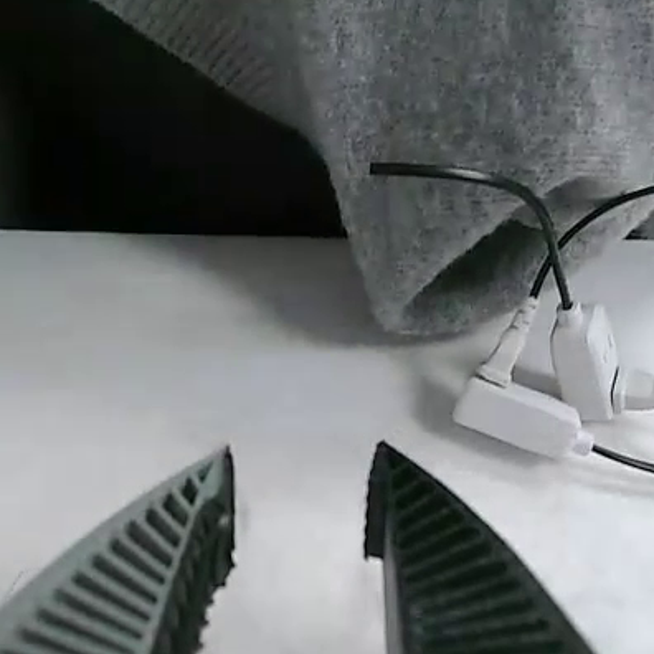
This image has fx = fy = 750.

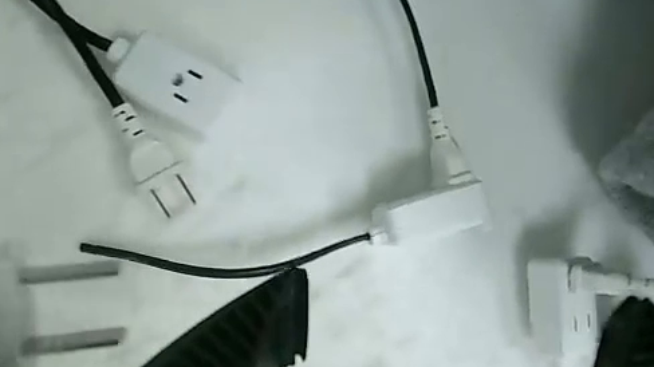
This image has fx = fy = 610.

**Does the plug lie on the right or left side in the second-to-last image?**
Right

